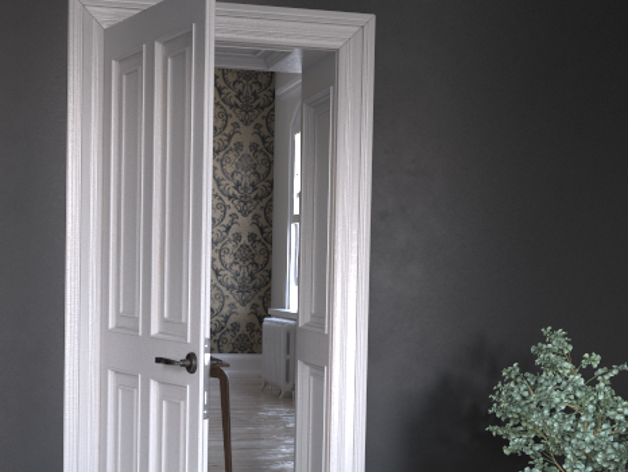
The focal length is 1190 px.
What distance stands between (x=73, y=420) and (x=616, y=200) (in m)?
2.83

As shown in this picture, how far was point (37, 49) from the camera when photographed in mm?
5250

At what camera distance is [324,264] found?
590 centimetres

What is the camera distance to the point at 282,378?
12.5 metres

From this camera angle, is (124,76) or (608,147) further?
(608,147)

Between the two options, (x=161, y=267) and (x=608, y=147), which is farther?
(x=608, y=147)

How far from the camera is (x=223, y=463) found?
323 inches

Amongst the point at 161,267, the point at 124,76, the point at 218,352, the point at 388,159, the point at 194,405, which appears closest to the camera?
the point at 194,405

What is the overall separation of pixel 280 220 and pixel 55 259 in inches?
360

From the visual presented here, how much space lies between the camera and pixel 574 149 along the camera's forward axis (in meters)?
5.89

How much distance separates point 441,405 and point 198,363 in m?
1.72

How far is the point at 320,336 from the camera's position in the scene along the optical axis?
576 centimetres

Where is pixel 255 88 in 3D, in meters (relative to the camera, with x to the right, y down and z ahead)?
(-0.72, -1.79, 14.77)

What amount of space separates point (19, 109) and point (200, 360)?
1.58 m

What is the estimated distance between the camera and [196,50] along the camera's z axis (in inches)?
175

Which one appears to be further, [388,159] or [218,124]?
[218,124]

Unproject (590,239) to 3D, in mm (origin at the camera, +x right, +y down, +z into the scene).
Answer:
(1362, 19, 5900)

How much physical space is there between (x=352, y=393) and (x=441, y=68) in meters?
1.59

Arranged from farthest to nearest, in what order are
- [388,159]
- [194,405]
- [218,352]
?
1. [218,352]
2. [388,159]
3. [194,405]

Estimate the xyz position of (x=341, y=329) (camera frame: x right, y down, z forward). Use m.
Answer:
(0.13, 0.44, 5.56)

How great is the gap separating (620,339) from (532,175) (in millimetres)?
933

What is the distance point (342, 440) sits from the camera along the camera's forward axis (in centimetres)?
555

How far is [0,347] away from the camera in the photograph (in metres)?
5.18
